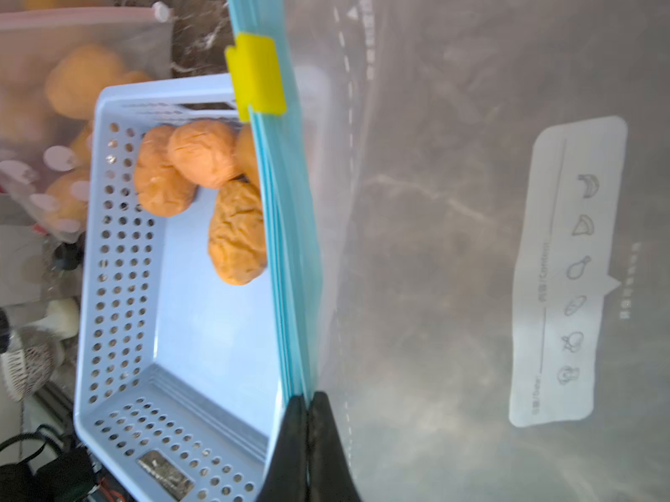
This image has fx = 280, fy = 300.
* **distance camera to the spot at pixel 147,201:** 27 centimetres
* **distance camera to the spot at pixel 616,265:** 18 centimetres
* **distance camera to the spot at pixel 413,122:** 22 centimetres
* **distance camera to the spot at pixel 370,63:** 23 centimetres
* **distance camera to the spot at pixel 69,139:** 26 centimetres
